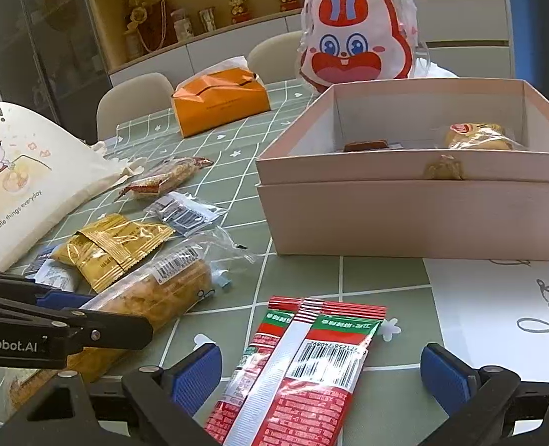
Prompt: Less than 40 centimetres from the camera: is that where the spot at (481,136) is?
Response: yes

Prompt: What is the true 3D distance from the surface at (378,97) to the surface at (243,287), in centimeters? Digits only.
Response: 23.8

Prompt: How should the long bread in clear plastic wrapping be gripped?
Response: Gently, to avoid crushing it

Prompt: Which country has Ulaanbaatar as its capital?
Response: Mongolia

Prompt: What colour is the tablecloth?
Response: Green with white lines

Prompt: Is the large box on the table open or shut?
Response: Open

